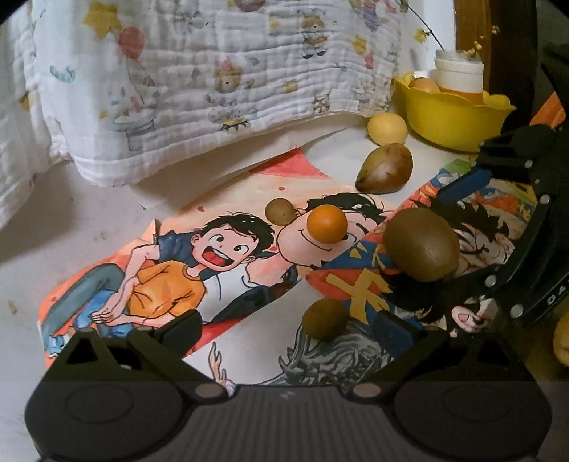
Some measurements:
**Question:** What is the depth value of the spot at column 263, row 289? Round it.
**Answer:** Looks like 0.20 meters.

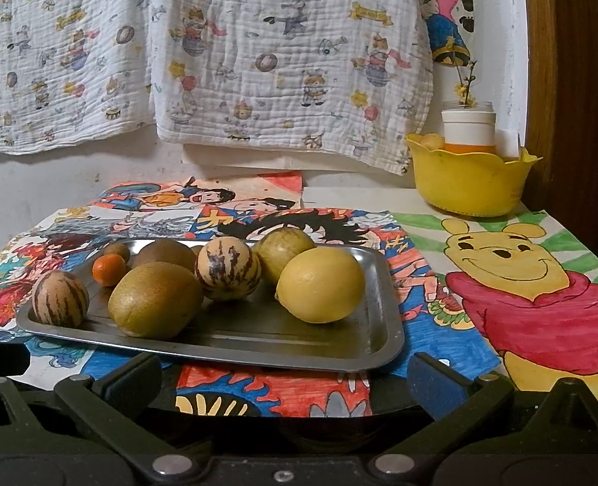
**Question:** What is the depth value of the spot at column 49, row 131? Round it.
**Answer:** Looks like 0.63 meters.

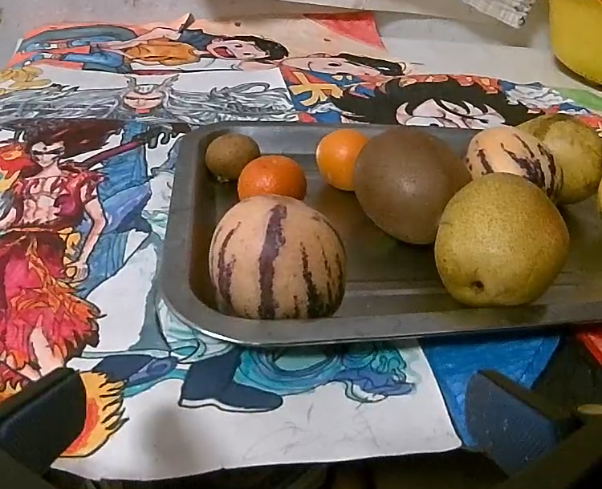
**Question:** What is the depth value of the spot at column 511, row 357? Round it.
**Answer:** Looks like 0.22 meters.

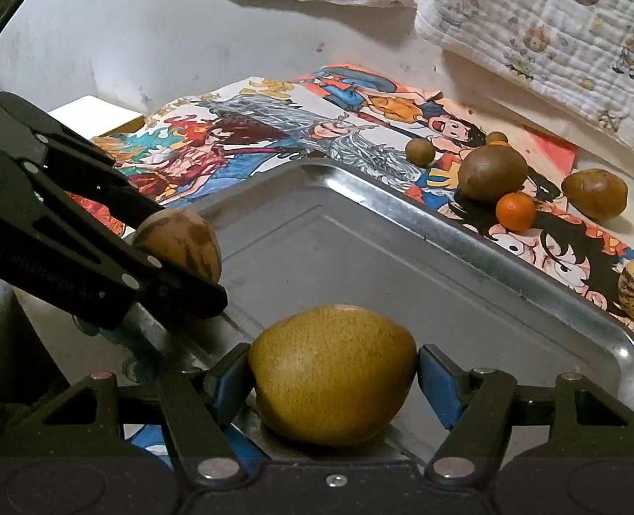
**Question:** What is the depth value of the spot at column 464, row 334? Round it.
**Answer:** Looks like 0.21 meters.

